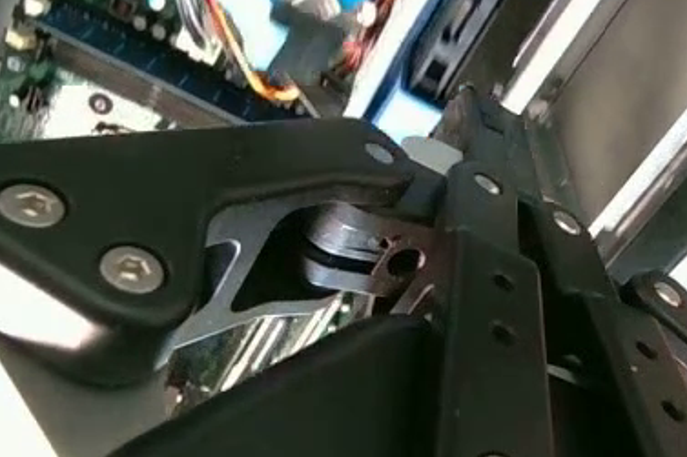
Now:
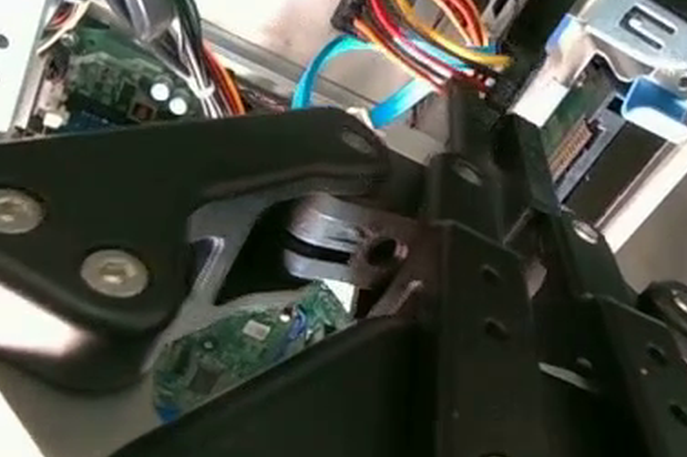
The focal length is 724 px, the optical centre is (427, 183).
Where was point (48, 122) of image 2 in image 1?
[29, 10]
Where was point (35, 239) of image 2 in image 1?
on the gripper
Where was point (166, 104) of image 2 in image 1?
out of view
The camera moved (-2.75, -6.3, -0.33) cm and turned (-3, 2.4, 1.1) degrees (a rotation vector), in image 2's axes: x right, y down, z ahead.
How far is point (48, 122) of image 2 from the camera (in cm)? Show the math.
In image 1: (29, 10)
Lens distortion: small
Corrected for the turn = (29, 10) rotated by (3, -2.4, -1.1) degrees = (-21, -27)
Parallax in y = -27 − 122 = -149 px
Pixels from centre = -27 − 183 = -210 px
Depth = (focal length × move down − pixels from centre × move ahead) / parallax = (724 × (-6.3) − (-210) × (-0.33)) / (-149) = (-4561.2 − 69.3) / (-149) = -4630.5 / (-149) = 31.1 cm
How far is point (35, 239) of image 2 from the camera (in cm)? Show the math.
In image 1: it moves with the camera, so can't triangulate
Depth ≈ 7.0 cm
